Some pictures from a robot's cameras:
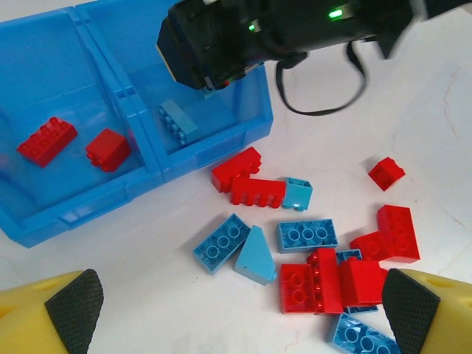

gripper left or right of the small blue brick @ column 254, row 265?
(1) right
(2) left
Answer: 2
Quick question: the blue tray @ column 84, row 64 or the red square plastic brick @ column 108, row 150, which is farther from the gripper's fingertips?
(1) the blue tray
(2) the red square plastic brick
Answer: 1
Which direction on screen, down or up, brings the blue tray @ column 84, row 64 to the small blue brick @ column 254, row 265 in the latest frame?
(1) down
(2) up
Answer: 1
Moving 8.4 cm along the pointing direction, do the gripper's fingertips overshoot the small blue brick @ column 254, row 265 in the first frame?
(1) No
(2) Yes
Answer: 1
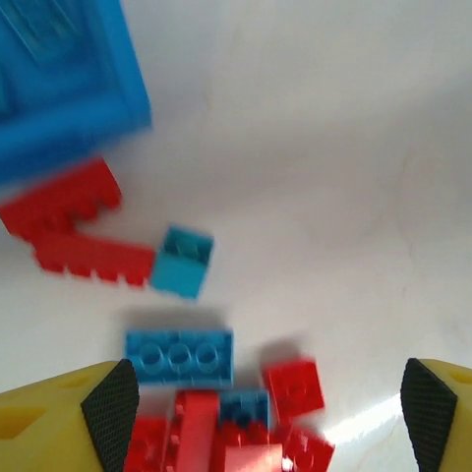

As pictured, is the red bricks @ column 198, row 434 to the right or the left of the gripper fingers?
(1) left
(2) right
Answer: 1
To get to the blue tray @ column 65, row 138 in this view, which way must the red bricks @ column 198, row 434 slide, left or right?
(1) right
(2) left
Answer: 2
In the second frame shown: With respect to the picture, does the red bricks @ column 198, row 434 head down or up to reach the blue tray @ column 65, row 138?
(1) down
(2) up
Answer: 2
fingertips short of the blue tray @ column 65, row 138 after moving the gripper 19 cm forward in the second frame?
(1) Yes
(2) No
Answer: 2
